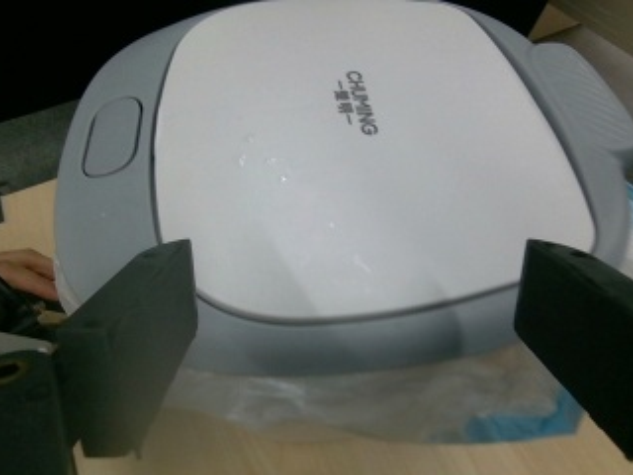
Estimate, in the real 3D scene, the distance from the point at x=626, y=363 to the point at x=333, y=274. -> approx. 75 mm
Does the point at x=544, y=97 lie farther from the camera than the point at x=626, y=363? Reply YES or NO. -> YES
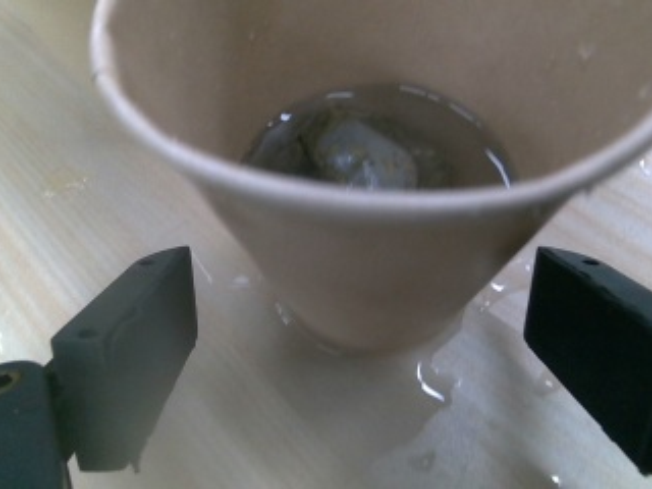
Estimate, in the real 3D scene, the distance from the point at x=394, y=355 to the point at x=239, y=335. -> approx. 42 mm
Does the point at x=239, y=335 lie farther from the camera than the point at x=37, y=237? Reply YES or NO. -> NO
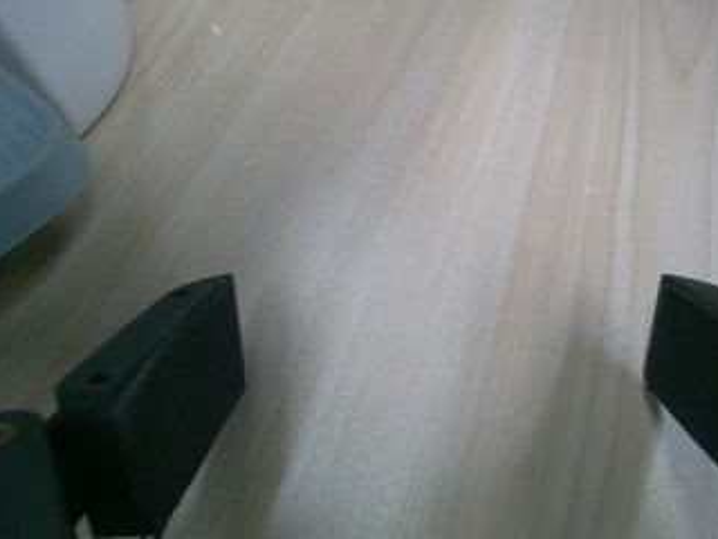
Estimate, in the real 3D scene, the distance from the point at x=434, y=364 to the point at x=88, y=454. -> approx. 65 mm
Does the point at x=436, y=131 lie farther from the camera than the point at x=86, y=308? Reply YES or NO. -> YES
